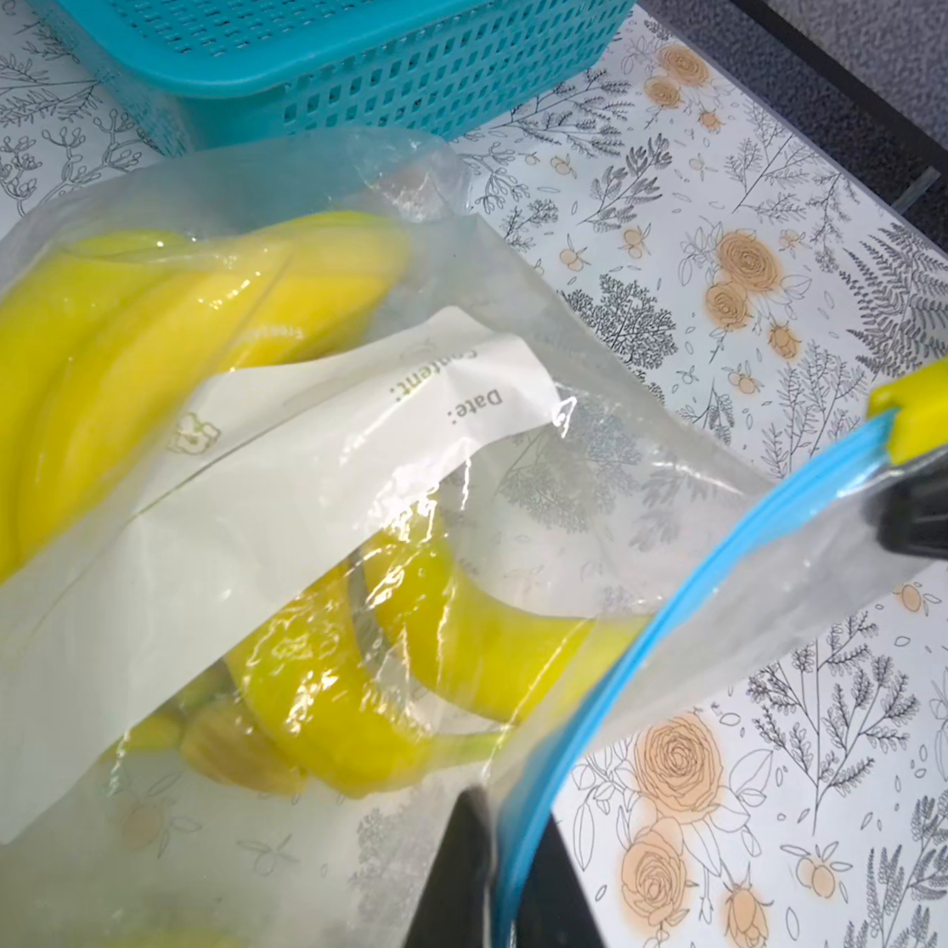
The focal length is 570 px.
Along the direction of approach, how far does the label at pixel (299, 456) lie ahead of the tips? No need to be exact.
6 cm
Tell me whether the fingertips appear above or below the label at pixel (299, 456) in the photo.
below
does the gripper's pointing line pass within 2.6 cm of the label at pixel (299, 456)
no
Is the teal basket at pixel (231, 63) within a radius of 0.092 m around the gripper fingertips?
no
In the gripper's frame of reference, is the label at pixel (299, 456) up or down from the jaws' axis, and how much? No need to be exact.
4 cm up
